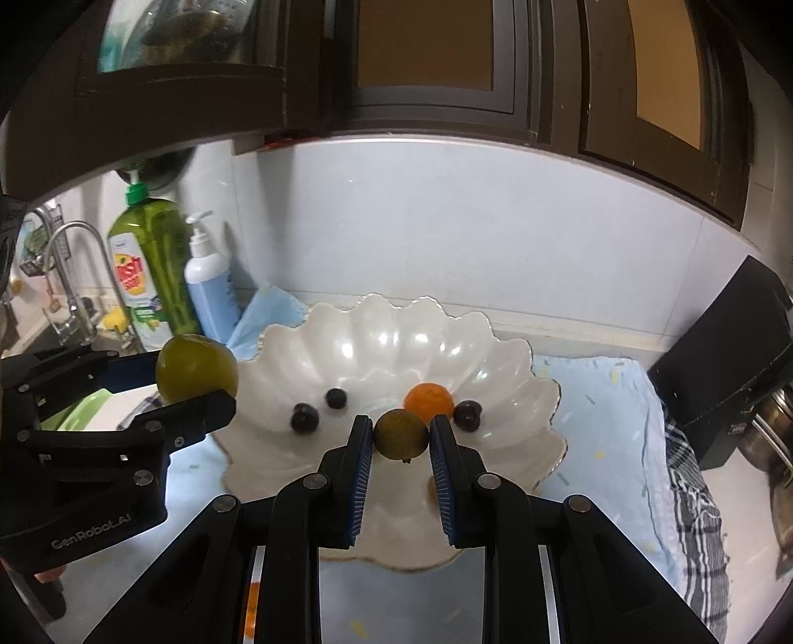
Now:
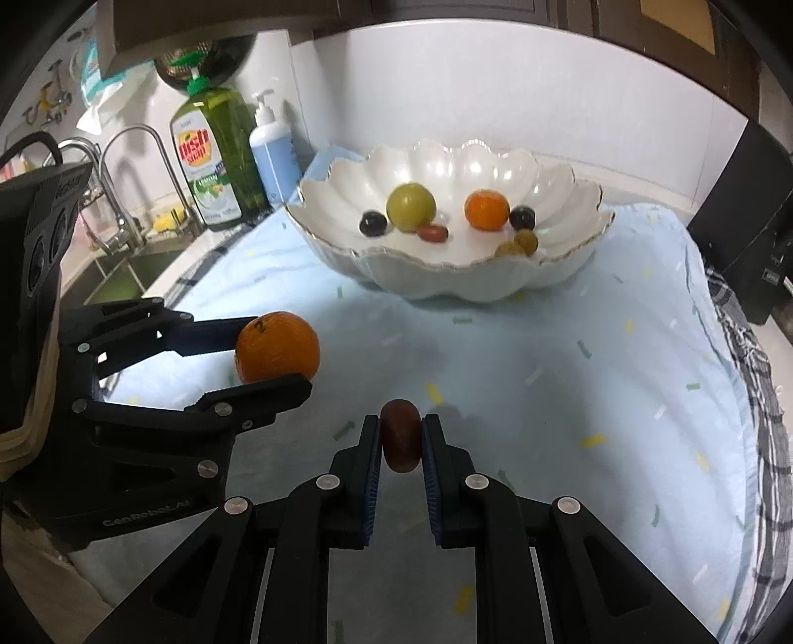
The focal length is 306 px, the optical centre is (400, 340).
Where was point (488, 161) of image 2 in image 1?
[437, 331]
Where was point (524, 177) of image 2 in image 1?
[474, 355]
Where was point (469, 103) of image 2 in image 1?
[424, 251]
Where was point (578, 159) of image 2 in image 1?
[541, 312]
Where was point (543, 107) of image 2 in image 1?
[509, 256]
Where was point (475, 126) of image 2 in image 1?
[428, 278]
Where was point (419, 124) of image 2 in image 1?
[366, 271]
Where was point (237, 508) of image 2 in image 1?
on the gripper
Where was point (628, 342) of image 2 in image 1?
hidden
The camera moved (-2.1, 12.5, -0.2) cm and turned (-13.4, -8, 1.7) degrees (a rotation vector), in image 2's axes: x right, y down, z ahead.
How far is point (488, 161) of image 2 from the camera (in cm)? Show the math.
In image 1: (437, 331)
Lens distortion: too large to triangulate
Depth by eye ≈ 31.6 cm
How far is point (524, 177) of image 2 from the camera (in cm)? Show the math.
In image 1: (474, 355)
Lens distortion: too large to triangulate
Depth by eye ≈ 29.3 cm
